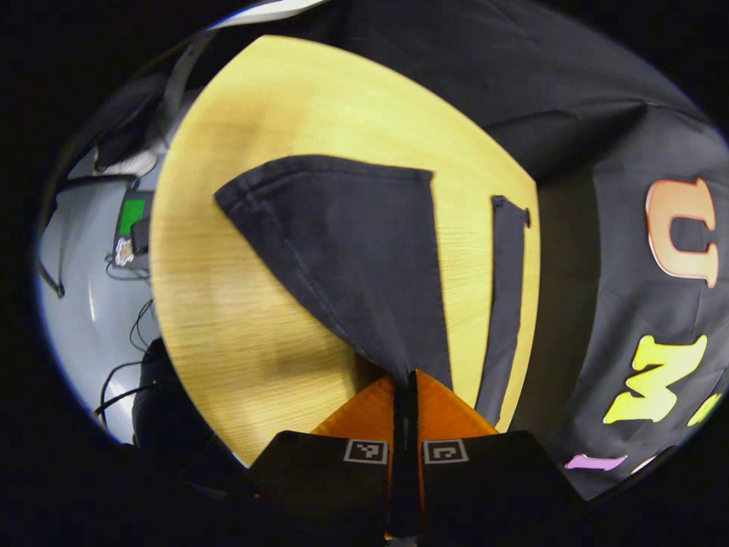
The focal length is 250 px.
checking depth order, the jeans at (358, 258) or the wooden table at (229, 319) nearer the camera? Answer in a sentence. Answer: Measured from the camera, the closer of the jeans at (358, 258) and the wooden table at (229, 319) is the wooden table.
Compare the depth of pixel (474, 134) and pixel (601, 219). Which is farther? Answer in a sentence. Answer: Of pixel (474, 134) and pixel (601, 219), the one sitting further away is pixel (601, 219).
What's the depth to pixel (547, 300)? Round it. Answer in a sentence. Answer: The image puts pixel (547, 300) at a depth of 52 centimeters.
